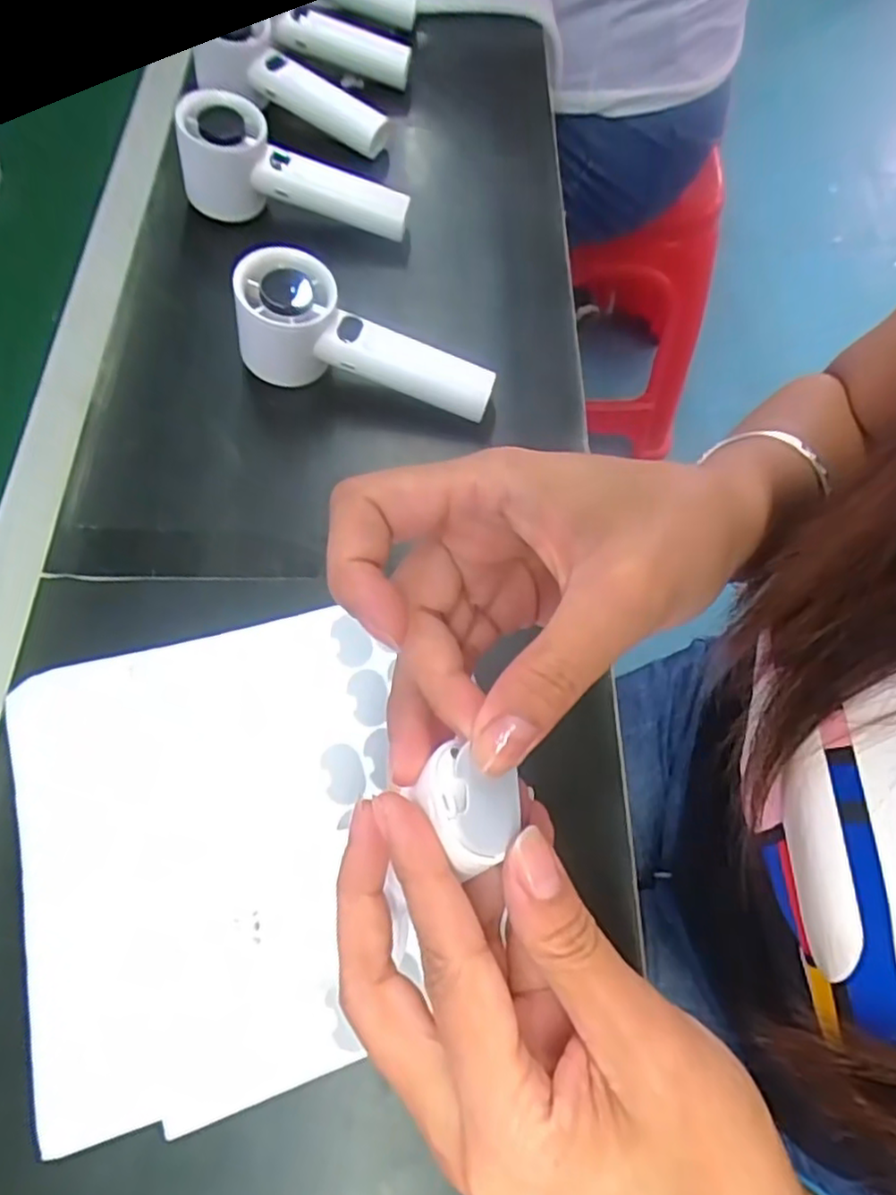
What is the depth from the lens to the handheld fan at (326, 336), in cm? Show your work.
Edge pixels: (235, 326), (494, 372)
Physical size parallel to the image plane ≈ 15.6 cm
Apparent size = sqrt((494 - 235)^2 + (372 - 326)^2) = 263 px
Focal length ≈ 670 px
Depth = focal length * physical size / apparent size = 670 * 15.6 / 263 = 39.7 cm
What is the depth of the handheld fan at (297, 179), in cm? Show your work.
Edge pixels: (181, 171), (408, 196)
Physical size parallel to the image plane ≈ 15.5 cm
Apparent size = sqrt((408 - 181)^2 + (196 - 171)^2) = 228 px
Depth = focal length * physical size / apparent size = 670 * 15.5 / 228 = 45.5 cm
